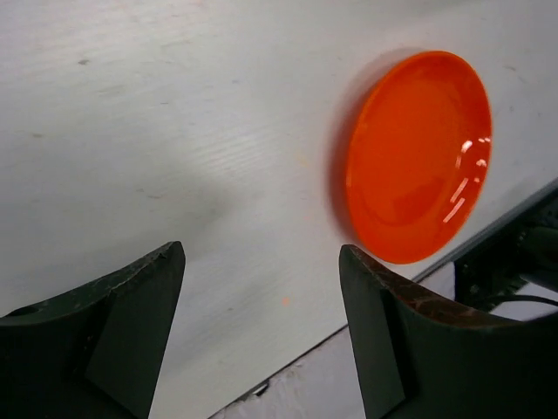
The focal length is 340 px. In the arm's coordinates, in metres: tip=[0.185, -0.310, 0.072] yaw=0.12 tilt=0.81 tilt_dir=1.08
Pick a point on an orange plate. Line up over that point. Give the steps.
Orange plate: pixel (417, 165)
Where the gripper would land: (214, 222)
Offset right in the image ≈ 0.157 m
Offset up in the image ≈ 0.024 m
Image right, in the arm's axes = (cos(yaw), sin(yaw)) = (cos(0.12), sin(0.12)) = (0.993, 0.120)
Image up, in the arm's axes = (-sin(yaw), cos(yaw)) = (-0.120, 0.993)
Move = offset right · image right + offset up · image up = 0.157 · (0.993, 0.120) + 0.024 · (-0.120, 0.993) = (0.153, 0.043) m
Goal = tip + move = (0.185, -0.310) + (0.153, 0.043) = (0.338, -0.267) m
Distance to move = √(0.153² + 0.043²) = 0.159 m
Lined up already (within 0.02 m)? 0.159 ≥ 0.02, so no
